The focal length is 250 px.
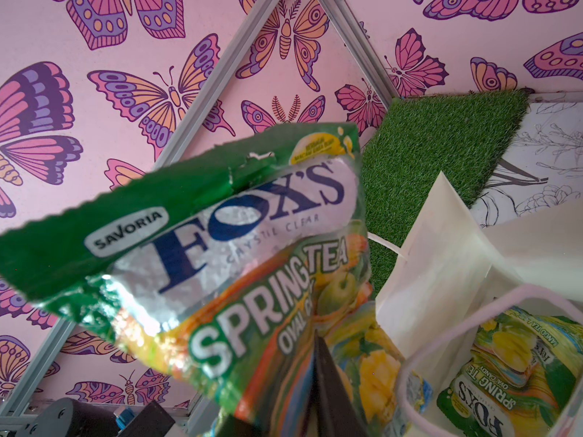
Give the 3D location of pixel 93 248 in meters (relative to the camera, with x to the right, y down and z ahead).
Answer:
(-0.045, 0.006, 0.056)

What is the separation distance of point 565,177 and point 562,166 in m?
0.019

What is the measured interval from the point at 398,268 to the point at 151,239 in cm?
17.6

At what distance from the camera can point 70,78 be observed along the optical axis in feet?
1.262

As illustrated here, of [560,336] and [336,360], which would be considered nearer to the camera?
[336,360]

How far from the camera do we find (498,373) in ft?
0.883

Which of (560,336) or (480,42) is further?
(480,42)

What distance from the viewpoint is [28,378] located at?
18.74 inches

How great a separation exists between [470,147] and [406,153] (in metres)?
0.121

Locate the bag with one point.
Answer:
(450, 258)

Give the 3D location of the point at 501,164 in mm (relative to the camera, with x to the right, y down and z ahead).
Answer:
(352, -84, 414)

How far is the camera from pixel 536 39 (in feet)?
1.228

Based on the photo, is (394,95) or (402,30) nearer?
(402,30)

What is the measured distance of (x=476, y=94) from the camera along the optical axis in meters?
0.484

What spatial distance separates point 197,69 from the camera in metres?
0.456

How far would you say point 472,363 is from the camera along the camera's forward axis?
30.1 centimetres

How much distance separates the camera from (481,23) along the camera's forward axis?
402 mm

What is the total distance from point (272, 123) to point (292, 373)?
0.547m
